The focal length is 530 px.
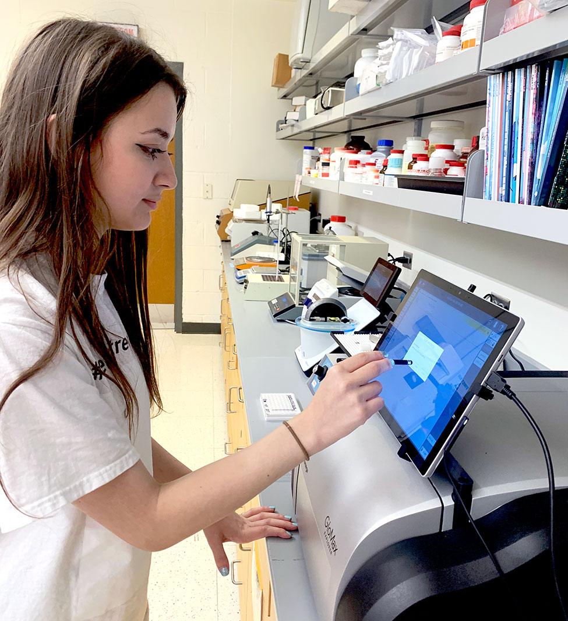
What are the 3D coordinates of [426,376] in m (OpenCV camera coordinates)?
(0.23, 0.11, 0.85)

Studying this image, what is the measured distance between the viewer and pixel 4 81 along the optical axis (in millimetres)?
806

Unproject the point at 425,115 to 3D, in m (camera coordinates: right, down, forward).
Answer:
(0.58, -0.79, 2.17)

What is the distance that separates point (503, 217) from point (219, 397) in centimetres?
279

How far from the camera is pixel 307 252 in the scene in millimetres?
2359

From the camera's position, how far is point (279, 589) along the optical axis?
2.73 ft

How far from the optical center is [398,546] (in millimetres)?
643

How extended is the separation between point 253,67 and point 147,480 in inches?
162

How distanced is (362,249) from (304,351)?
2.35 ft

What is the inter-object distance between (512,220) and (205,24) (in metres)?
3.84

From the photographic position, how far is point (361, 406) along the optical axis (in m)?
0.73

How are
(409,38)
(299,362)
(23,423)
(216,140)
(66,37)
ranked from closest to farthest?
1. (23,423)
2. (66,37)
3. (409,38)
4. (299,362)
5. (216,140)

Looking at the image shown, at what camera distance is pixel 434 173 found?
57.2 inches

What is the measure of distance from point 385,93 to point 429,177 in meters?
0.37

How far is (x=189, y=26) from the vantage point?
13.4 feet

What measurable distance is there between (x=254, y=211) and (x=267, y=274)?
97 cm

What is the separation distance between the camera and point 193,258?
4.53 meters

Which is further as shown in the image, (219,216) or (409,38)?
(219,216)

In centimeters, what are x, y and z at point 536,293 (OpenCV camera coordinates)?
(71, -5, 149)

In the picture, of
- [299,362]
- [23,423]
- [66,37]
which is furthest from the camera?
[299,362]

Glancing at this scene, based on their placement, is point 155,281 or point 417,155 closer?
point 417,155

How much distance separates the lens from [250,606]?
138 centimetres

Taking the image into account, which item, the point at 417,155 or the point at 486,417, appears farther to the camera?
the point at 417,155
